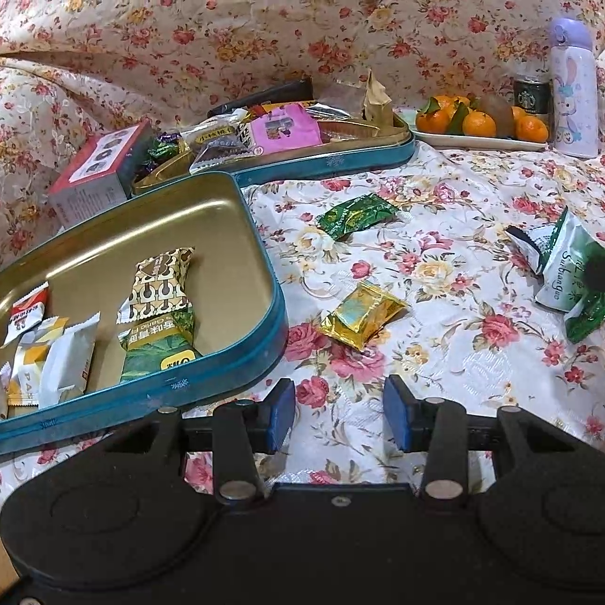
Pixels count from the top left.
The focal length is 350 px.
[request] Seen from the camera, does reaching the green foil candy at <355, 214> from its left put the hand between the brown patterned packet at <157, 293> and the green foil candy at <355, 214>?
[reply] yes
[request] If the brown patterned packet at <157, 293> is tapped gently on its left side as the camera sees it, so it shifts a bit, are the green foil candy at <355, 214> and the brown patterned packet at <157, 293> closer together or further apart afterwards?
[reply] closer together
